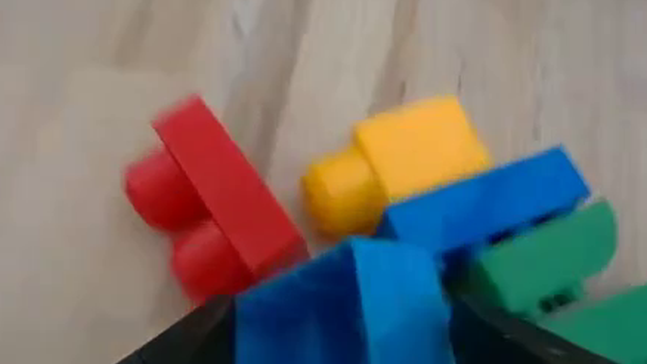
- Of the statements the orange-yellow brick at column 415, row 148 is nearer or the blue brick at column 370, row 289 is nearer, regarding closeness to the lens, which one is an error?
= the orange-yellow brick is nearer
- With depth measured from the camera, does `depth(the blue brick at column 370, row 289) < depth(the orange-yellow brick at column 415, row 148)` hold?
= yes
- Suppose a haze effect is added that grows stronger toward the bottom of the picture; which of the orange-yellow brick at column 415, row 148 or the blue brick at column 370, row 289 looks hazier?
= the blue brick
